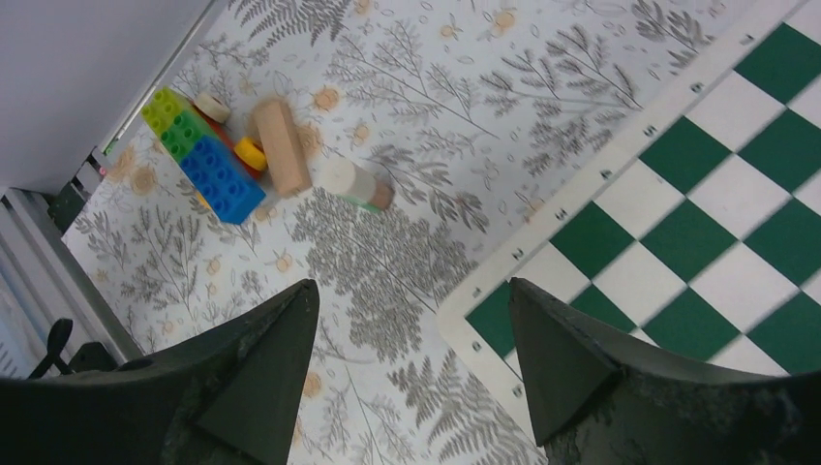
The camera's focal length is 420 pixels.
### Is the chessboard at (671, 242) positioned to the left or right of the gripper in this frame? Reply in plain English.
With the gripper as reference, the chessboard at (671, 242) sits to the right.

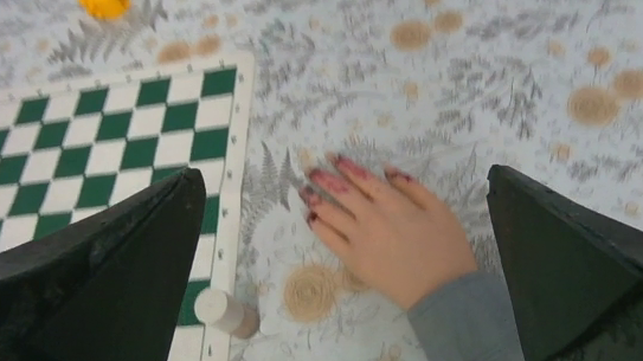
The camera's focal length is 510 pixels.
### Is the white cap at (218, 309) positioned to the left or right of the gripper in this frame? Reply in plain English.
With the gripper as reference, the white cap at (218, 309) sits to the left.

